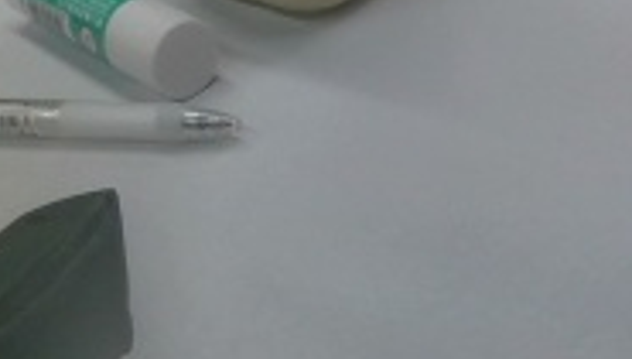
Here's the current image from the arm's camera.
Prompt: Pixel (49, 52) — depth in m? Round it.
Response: Roughly 0.27 m from the viewpoint.

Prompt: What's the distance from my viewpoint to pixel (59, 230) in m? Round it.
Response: About 0.09 m.

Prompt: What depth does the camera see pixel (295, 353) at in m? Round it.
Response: Pixel (295, 353) sits about 0.16 m away.

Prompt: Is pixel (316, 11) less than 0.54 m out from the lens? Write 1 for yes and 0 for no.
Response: 1

